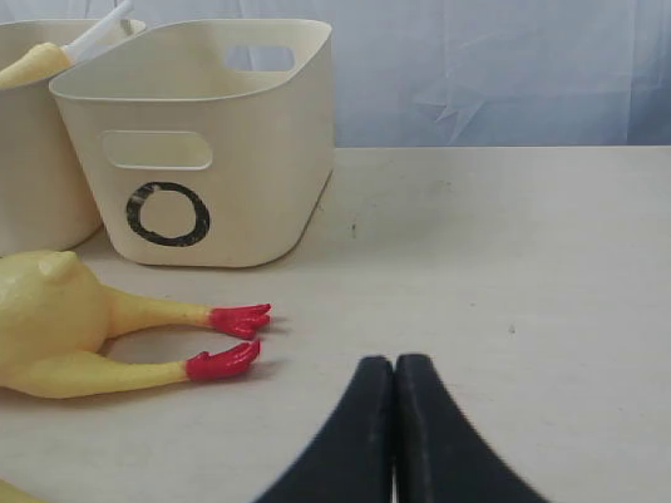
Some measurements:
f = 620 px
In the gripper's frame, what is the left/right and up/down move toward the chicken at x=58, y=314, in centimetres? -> left: 19.2 / down: 9.8
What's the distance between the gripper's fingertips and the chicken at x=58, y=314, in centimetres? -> 31.2
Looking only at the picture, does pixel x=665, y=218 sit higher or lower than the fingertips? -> higher
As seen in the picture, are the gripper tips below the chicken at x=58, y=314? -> yes
